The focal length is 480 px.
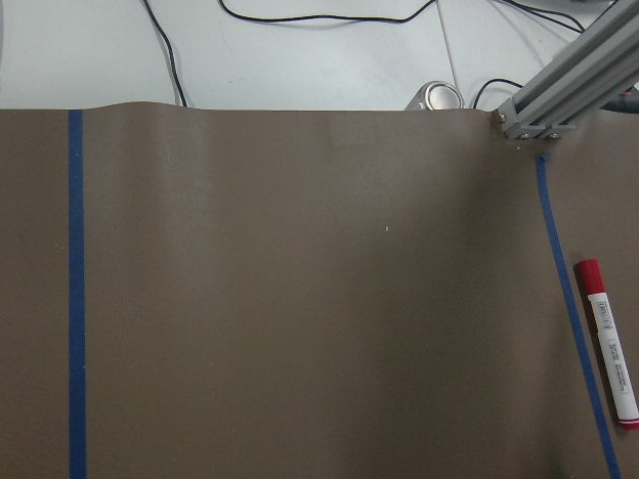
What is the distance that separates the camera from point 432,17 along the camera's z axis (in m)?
0.614

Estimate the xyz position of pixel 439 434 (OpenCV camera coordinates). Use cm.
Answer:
(9.2, 14.9, 36.2)

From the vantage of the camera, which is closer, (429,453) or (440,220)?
(429,453)

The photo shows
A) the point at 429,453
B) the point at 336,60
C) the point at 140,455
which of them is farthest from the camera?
the point at 336,60

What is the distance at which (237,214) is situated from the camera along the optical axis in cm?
37.2

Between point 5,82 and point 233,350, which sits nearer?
point 233,350

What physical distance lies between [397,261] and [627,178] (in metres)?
0.267

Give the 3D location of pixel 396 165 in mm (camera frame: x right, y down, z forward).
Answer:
(68, -65, 417)

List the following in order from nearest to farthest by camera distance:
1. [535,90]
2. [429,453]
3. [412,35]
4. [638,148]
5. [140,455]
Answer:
1. [140,455]
2. [429,453]
3. [535,90]
4. [638,148]
5. [412,35]

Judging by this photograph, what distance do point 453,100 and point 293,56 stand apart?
0.618 feet

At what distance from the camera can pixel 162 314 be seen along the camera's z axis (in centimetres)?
34.0

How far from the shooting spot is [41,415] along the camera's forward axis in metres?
0.305

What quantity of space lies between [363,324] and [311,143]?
0.514 ft

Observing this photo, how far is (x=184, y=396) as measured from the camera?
329 mm

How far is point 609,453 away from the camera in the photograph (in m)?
0.389

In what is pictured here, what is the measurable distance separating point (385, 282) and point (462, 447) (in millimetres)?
138

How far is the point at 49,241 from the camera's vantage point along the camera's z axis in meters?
0.335

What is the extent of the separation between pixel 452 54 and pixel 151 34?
36.2cm

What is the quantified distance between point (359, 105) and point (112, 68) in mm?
271

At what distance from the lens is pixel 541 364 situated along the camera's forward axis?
0.397 m

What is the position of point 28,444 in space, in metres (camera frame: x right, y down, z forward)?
(-0.185, 0.131, 0.299)

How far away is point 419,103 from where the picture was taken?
51.8 cm

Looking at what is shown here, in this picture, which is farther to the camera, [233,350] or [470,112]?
[470,112]
